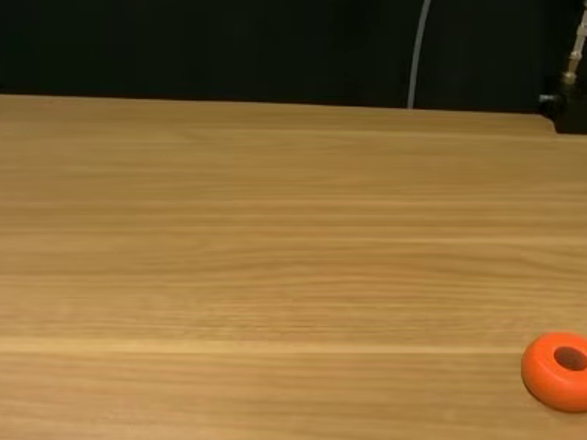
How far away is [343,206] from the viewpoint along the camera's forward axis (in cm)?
43.6

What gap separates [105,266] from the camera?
36.6 cm

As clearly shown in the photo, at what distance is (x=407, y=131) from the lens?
556 millimetres

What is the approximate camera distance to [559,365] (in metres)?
0.271

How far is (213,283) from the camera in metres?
0.354

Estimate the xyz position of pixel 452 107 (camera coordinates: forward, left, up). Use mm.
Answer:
(695, -188, 132)

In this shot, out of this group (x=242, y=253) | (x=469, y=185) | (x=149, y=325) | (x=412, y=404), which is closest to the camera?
(x=412, y=404)

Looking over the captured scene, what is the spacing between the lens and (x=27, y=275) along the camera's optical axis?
35.7cm

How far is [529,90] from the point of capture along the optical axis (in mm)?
679

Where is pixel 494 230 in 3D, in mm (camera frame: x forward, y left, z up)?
(410, -143, -7)

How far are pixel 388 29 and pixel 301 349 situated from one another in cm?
46.0

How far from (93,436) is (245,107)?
0.396 metres

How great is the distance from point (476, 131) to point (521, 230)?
17.6 centimetres

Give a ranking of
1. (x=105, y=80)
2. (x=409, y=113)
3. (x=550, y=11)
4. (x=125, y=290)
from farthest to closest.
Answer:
(x=105, y=80), (x=550, y=11), (x=409, y=113), (x=125, y=290)

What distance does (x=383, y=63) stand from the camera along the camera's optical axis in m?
0.678

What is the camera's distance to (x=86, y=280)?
35.5 cm

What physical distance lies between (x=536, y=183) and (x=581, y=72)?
1.014 ft

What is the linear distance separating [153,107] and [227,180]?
170 millimetres

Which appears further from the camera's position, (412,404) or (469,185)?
(469,185)

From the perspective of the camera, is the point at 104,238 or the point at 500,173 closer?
the point at 104,238

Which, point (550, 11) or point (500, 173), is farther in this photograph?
point (550, 11)

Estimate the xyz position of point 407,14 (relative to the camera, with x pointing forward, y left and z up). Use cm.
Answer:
(65.0, -12.5, 22.2)

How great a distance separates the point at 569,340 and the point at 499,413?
5.5 cm
